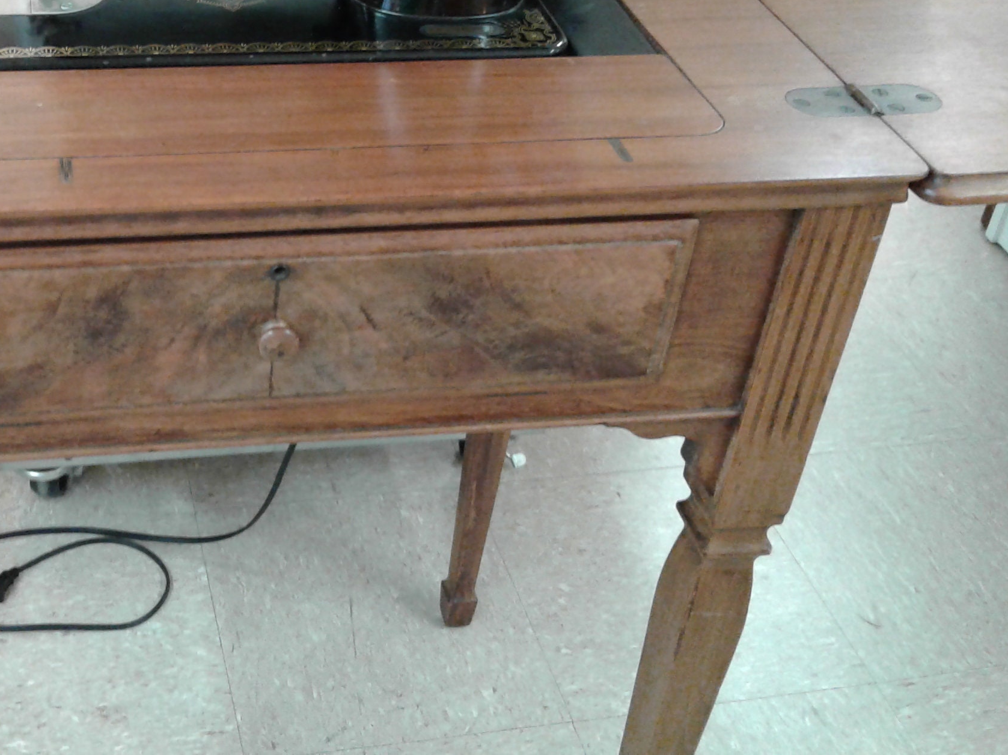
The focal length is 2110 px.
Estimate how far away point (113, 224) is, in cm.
107.9
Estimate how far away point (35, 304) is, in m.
1.104
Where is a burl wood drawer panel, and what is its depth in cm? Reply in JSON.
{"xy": [234, 319], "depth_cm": 112.7}
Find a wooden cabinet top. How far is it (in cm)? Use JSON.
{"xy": [188, 133], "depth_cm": 112.7}
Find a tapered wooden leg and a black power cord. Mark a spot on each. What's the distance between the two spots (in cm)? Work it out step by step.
Tapered wooden leg: pixel (471, 523), depth ≈ 158.3 cm
Black power cord: pixel (87, 540), depth ≈ 170.2 cm
Difference in the image plane ≈ 29.9 cm
Depth difference = 170.2 − 158.3 = 11.9 cm
Distance = √(difference in the image plane² + depth difference²) = √(29.9² + 11.9²) = 32.2 cm
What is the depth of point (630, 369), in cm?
118.0
